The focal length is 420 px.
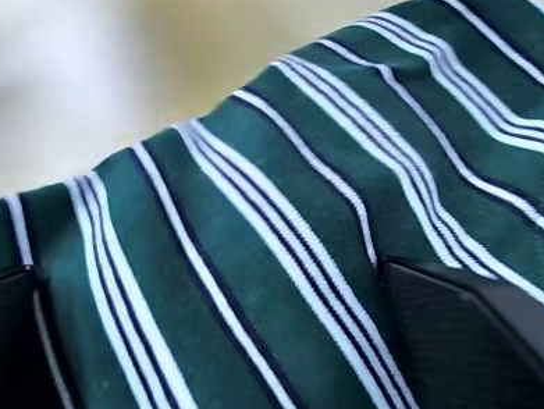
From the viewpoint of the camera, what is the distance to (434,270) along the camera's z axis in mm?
86

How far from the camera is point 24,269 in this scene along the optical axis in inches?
3.24

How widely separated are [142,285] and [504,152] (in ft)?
0.331

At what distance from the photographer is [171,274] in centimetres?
9.3

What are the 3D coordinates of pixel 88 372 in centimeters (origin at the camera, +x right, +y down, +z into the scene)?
(-3.8, 3.5, 8.2)

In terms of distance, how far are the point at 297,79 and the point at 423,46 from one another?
1.70 inches

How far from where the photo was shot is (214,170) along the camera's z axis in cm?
10.8

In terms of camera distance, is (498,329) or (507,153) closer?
(498,329)

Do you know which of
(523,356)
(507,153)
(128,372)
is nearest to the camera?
(523,356)

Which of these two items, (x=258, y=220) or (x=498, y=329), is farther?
(x=258, y=220)

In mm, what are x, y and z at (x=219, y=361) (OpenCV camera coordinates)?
(-11, 32, 85)

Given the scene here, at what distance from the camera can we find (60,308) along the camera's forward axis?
88 millimetres

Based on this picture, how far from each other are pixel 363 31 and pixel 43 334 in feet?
0.458

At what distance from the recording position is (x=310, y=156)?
0.113 meters

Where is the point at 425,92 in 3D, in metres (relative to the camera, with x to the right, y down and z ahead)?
(0.045, -0.033, 0.134)

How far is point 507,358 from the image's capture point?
0.064 m

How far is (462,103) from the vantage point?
13.2cm

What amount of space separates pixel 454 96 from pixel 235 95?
64mm

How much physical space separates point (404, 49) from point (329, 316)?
9.6 cm

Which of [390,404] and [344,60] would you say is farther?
[344,60]

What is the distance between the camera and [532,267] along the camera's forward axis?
10.5 centimetres

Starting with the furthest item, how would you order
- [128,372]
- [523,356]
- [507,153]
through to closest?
1. [507,153]
2. [128,372]
3. [523,356]
